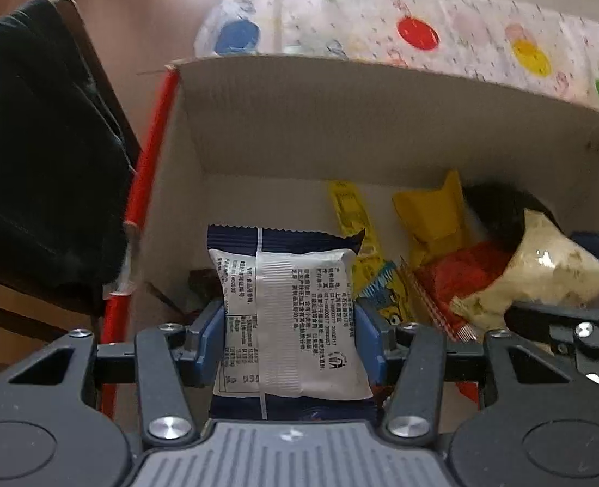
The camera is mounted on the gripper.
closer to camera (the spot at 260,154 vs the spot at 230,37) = The spot at 260,154
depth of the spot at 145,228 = 0.159 m
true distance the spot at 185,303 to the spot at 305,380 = 0.113 m
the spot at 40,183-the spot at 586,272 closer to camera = The spot at 586,272
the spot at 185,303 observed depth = 0.233 m
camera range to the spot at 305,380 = 0.145 m
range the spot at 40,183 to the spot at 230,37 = 0.250 m
